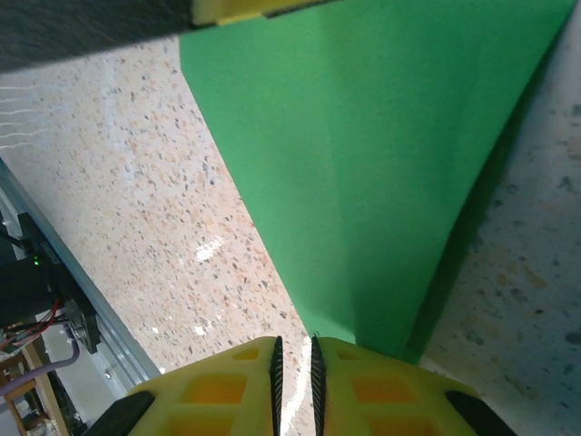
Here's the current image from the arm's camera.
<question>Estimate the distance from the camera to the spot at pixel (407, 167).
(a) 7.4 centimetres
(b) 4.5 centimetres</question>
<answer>a</answer>
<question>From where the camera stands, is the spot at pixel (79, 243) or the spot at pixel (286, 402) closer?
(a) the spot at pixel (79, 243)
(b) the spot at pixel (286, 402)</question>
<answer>b</answer>
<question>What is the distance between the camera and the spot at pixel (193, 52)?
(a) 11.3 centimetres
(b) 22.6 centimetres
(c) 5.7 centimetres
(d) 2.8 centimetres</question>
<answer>a</answer>
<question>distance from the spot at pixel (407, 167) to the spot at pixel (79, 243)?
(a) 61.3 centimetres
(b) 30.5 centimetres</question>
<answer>b</answer>
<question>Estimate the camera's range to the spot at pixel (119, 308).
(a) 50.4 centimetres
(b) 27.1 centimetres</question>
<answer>b</answer>
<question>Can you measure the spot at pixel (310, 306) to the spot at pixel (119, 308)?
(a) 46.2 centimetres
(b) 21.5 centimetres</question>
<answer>b</answer>
